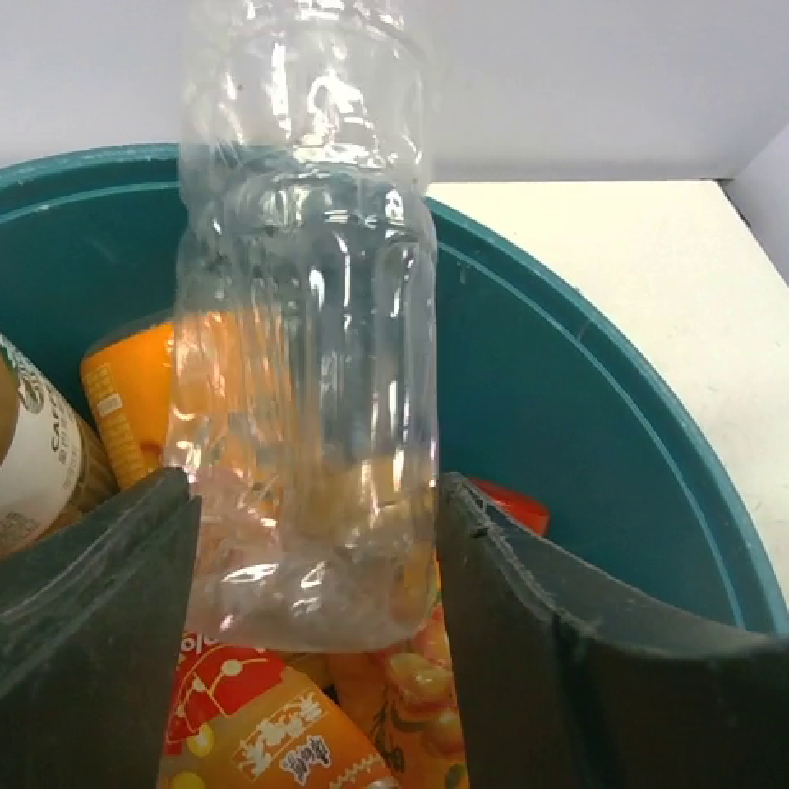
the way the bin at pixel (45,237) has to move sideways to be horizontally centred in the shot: right.
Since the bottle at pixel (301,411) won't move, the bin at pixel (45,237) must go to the right in the image to meet it.
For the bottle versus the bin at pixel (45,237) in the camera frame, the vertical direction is down.
